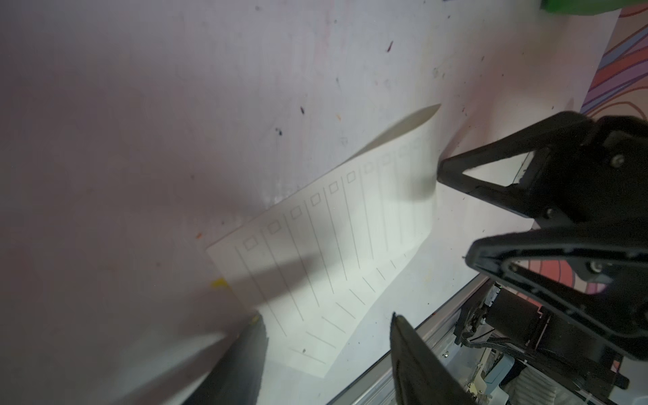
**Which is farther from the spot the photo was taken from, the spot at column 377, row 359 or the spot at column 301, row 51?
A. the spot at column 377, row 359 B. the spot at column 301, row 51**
A

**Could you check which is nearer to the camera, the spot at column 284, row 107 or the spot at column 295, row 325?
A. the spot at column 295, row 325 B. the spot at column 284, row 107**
B

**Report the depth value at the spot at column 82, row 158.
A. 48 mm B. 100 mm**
A

